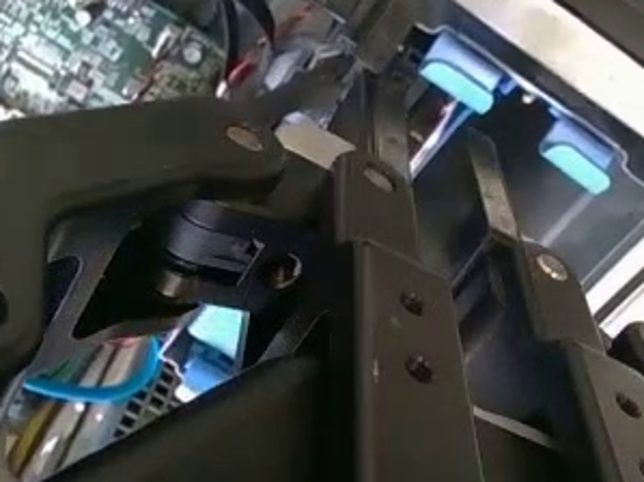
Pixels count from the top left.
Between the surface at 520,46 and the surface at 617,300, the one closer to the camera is the surface at 520,46.
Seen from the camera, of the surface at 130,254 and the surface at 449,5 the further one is the surface at 449,5.
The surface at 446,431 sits 8 cm from the camera.
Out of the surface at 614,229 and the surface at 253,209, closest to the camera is the surface at 253,209.
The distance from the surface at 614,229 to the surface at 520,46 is 6 cm.
